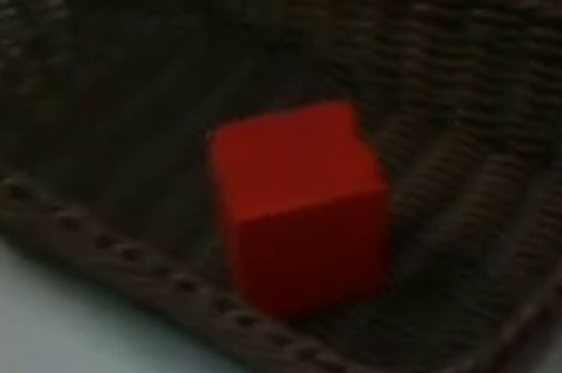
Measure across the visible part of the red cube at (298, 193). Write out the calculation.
True size ≈ 6.8 cm
Edge pixels: (278, 113), (326, 305)
Size in the image = √((326 - 278)² + (305 - 113)²) = 198 px
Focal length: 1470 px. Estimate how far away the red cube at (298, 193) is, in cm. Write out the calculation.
Distance from the camera = focal length × true size / size in the image = 1470 × 6.8 / 198 = 50.5 cm
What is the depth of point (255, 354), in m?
0.447
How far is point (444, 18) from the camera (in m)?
0.555
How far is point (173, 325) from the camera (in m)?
0.527
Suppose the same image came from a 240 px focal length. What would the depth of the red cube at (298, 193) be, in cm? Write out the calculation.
Distance from the camera = focal length × true size / size in the image = 240 × 6.8 / 198 = 8.2 cm
